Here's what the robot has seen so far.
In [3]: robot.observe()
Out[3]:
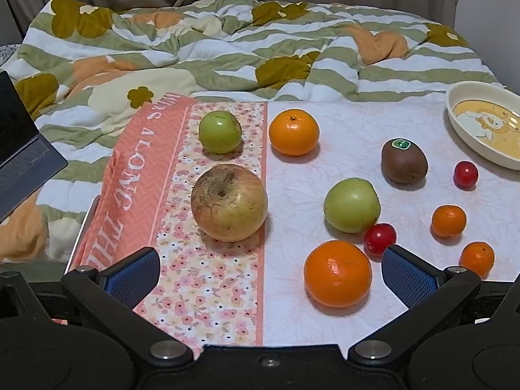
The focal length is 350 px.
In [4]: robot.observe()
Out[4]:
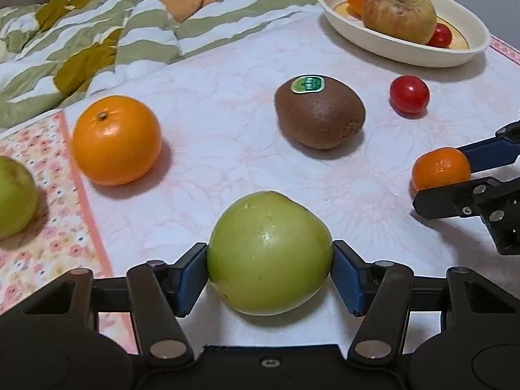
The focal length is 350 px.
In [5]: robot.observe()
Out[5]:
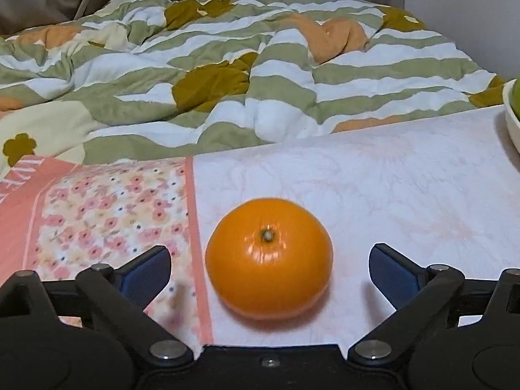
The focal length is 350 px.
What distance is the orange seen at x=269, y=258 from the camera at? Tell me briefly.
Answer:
Estimated at 0.139 m.
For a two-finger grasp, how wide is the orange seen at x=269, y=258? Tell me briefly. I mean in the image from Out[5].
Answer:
Best guess: 0.057 m.
